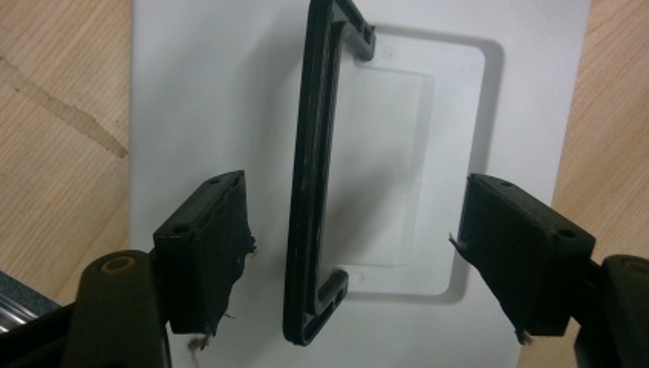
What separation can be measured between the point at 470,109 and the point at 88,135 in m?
0.17

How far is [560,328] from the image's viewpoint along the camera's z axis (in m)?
0.07

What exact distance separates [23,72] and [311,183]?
0.15 meters

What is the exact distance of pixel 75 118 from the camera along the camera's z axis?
14.9cm

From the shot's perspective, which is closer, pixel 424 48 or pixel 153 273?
pixel 153 273

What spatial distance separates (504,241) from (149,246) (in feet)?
0.41

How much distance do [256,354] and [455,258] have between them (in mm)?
100

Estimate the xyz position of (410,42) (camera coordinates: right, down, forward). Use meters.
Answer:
(0.035, -0.057, 0.133)

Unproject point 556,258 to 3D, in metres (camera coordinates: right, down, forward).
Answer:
(0.047, 0.015, 0.067)

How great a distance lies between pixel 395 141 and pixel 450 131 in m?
0.02

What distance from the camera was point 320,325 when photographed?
0.367 feet

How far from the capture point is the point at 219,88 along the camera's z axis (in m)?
0.13

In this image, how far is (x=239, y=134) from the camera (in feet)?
0.44

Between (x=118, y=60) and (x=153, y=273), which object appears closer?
(x=153, y=273)

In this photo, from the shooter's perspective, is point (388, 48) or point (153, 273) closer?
point (153, 273)

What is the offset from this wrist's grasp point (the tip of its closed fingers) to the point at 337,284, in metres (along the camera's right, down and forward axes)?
(-0.004, 0.033, 0.020)

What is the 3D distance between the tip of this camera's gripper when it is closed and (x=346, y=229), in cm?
3.1

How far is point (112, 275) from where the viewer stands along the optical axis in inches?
2.55

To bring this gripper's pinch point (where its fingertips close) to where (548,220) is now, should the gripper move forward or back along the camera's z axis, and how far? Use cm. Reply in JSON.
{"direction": "back", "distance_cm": 4.1}

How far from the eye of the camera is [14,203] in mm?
152

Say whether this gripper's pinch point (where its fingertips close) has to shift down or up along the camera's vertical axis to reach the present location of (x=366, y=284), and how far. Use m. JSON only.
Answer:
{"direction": "down", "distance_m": 0.037}

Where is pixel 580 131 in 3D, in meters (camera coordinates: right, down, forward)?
(0.128, -0.027, 0.164)

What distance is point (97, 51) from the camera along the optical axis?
14.5cm

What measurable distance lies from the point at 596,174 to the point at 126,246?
0.777ft

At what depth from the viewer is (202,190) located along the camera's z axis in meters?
0.09
